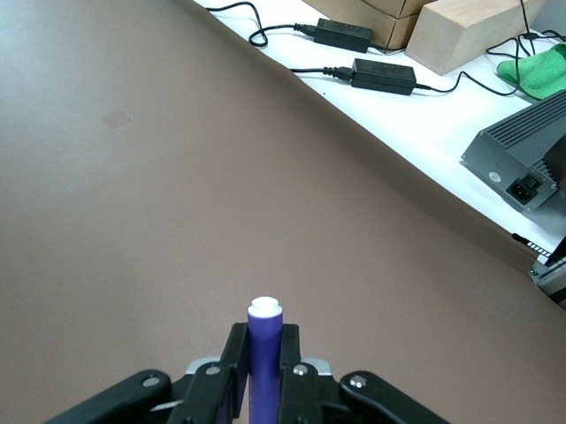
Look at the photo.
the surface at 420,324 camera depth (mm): 328
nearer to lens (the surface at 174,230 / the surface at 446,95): surface at 174,230
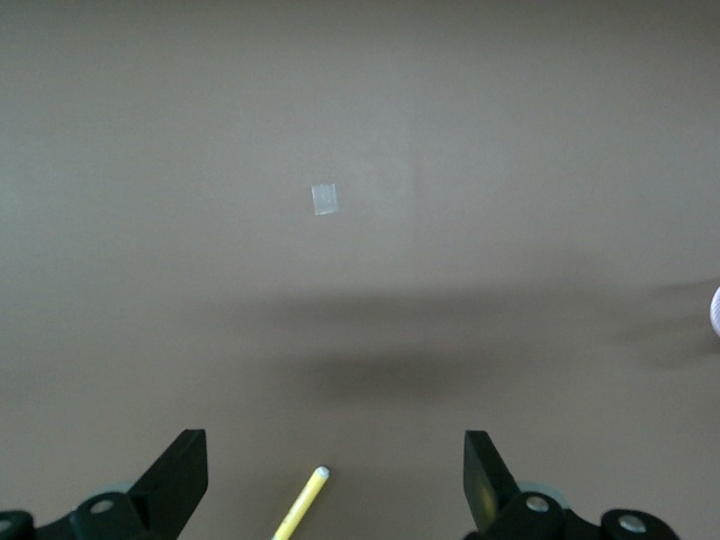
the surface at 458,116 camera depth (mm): 438
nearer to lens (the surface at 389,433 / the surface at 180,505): surface at 180,505
